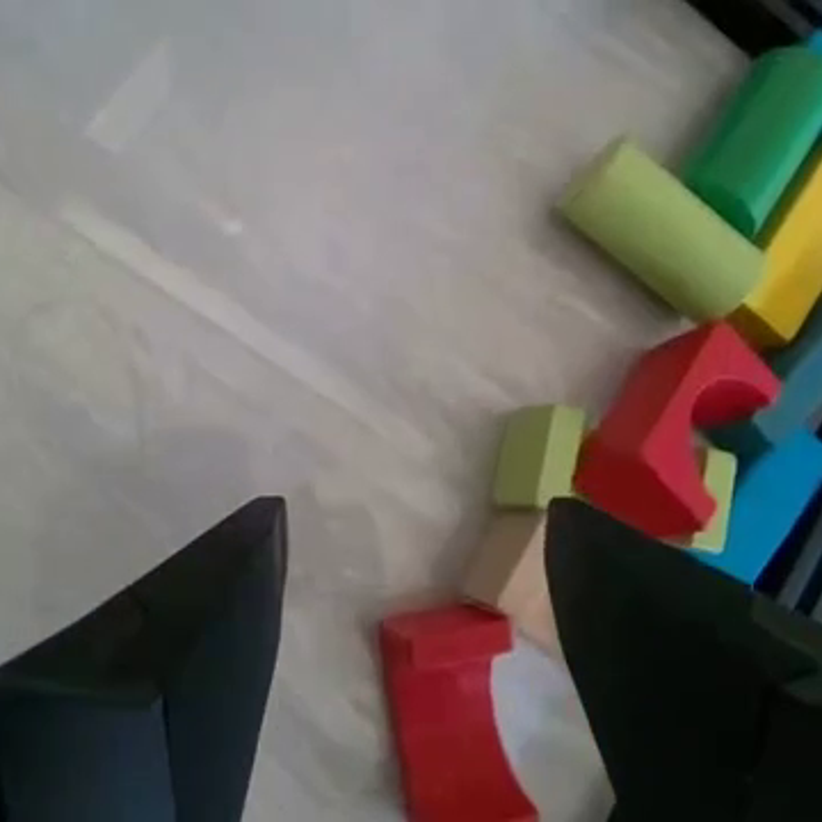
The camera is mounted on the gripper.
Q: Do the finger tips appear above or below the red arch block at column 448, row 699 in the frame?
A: above
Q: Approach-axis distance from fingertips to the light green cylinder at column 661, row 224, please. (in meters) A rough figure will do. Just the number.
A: 0.13
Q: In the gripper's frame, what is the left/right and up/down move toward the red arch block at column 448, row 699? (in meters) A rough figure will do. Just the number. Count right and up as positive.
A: (0.02, -0.10)
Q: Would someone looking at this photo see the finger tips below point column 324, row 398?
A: yes
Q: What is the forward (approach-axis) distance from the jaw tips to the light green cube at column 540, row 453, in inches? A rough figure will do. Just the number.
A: 4
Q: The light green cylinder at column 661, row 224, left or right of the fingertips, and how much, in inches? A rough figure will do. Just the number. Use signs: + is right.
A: 3
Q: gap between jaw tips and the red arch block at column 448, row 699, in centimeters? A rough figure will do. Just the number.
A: 13
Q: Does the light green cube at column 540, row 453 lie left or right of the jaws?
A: right
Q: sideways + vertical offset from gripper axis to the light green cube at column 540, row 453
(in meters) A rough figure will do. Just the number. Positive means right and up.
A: (0.04, -0.03)
